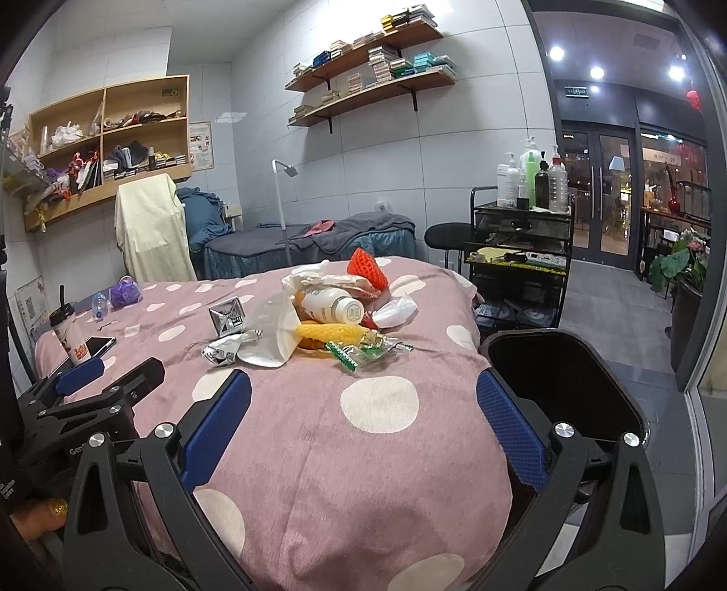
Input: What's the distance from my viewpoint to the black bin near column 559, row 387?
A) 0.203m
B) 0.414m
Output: B
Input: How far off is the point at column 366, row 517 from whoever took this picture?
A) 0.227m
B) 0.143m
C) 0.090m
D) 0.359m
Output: B
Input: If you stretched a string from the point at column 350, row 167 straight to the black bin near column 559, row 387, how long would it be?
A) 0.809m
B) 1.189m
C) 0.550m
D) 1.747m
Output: D
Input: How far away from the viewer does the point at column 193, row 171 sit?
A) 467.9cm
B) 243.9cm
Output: B
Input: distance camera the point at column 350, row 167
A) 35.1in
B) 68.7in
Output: B
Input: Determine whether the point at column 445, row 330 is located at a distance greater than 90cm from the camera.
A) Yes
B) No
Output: B
